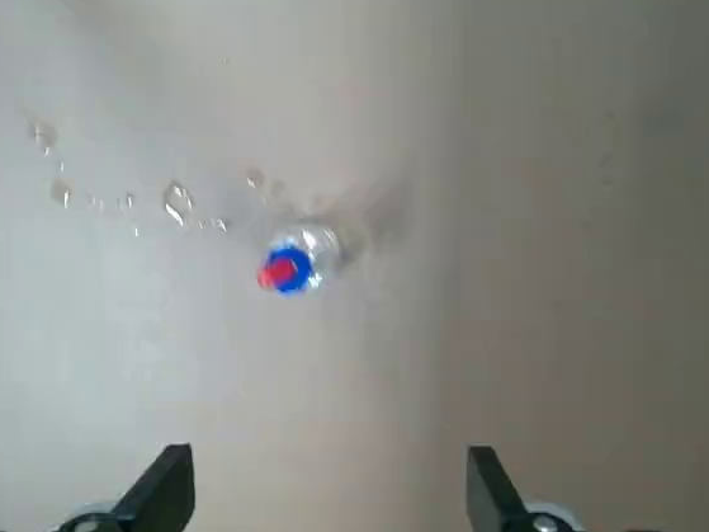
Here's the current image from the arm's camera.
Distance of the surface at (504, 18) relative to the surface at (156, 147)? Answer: ~33 centimetres
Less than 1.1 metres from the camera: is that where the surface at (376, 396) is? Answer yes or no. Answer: yes
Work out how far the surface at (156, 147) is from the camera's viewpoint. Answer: 47 centimetres or so.
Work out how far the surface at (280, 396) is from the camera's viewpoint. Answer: The camera is 50 centimetres from the surface at (280, 396).
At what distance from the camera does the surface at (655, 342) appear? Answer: I'd estimate 45 centimetres.
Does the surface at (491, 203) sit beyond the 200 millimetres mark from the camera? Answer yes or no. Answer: yes
